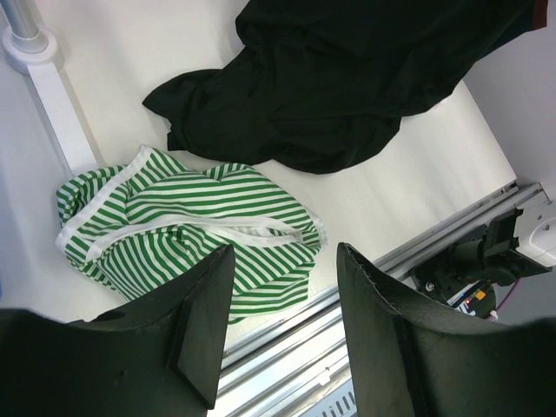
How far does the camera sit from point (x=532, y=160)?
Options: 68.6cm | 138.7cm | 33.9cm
68.6cm
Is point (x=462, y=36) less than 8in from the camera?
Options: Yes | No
No
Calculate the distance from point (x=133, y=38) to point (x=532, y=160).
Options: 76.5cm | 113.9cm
76.5cm
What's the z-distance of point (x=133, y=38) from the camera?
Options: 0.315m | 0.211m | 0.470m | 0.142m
0.470m
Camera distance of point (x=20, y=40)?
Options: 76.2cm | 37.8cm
37.8cm
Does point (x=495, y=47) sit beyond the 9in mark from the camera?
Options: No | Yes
Yes
